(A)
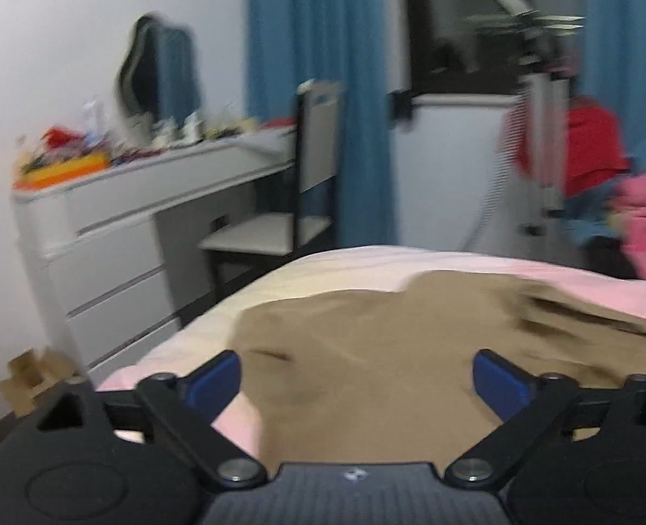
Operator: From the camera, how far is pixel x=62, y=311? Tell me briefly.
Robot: Close to 84.7cm.
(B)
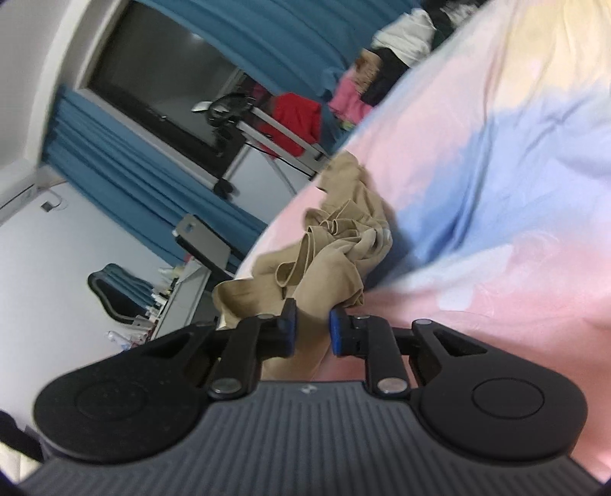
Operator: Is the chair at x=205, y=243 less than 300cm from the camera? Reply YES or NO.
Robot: YES
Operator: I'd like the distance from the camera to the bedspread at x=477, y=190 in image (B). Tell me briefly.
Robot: 24.1cm or so.
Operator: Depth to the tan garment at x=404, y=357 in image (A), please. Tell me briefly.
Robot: The depth is 31.6cm.
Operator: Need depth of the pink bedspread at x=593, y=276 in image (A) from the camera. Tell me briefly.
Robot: Around 40.0cm.
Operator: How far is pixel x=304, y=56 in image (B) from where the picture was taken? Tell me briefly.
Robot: The depth is 132.3cm.
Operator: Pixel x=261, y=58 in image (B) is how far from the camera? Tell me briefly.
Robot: Pixel x=261, y=58 in image (B) sits about 132.2cm away.
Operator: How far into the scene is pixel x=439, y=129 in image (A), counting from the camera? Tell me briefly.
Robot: Roughly 146.6cm.
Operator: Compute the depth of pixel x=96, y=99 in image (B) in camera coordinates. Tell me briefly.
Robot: Looks like 144.0cm.
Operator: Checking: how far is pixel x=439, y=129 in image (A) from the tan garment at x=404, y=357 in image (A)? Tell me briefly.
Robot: approx 135.5cm
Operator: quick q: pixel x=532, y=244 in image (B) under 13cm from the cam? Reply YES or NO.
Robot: NO
